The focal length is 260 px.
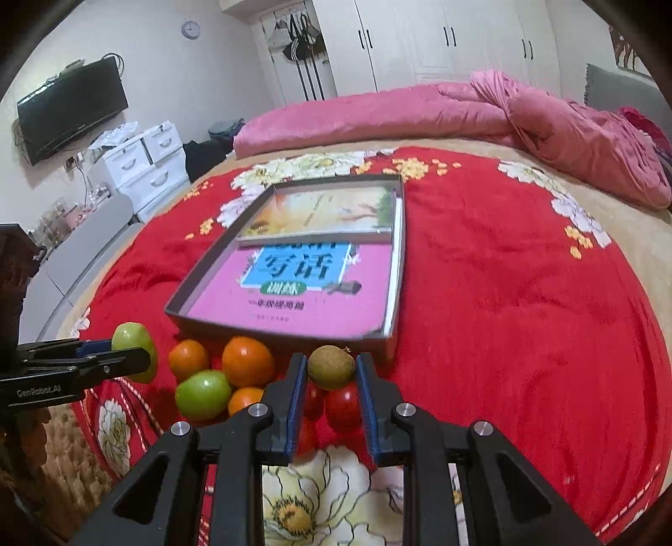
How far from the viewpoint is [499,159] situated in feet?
1.290

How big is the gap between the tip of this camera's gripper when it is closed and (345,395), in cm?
4.5

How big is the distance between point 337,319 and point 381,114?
68.2 cm

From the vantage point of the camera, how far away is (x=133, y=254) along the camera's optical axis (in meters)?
0.410

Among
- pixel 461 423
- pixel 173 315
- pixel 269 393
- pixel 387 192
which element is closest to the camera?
pixel 269 393

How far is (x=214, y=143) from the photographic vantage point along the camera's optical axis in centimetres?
143.5

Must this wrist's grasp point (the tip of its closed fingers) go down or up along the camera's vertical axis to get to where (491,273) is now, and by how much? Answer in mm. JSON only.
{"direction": "up", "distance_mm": 56}

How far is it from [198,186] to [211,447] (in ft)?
2.453

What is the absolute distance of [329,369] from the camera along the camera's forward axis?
0.116 metres

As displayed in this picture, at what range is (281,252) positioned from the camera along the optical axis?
1.010 feet

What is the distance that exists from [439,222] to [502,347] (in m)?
0.177

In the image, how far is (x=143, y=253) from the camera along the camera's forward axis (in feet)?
1.307

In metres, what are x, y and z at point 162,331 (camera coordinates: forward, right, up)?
(0.249, -0.198, -0.043)

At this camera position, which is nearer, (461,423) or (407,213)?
(461,423)

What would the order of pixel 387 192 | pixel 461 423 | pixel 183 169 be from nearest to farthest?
pixel 461 423, pixel 387 192, pixel 183 169

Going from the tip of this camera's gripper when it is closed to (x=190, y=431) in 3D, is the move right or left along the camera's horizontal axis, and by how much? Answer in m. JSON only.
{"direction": "left", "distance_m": 0.044}

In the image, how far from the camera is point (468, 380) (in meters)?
0.156

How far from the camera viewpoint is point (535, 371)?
142 millimetres

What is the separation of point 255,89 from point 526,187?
3295mm

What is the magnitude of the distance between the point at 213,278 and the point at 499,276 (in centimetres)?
32.3

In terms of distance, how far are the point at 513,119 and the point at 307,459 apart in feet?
2.526

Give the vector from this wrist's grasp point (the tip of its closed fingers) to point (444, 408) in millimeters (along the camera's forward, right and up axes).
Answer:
(17, 72, -39)

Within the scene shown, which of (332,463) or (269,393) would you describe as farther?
(332,463)

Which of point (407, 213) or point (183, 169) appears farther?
point (183, 169)

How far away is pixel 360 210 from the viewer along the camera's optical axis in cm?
33.2

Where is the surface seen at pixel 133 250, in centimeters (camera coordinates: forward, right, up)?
(43.0, -43.2, 9.4)

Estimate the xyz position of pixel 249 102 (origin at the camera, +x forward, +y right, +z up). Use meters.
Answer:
(2.262, -0.968, 2.218)
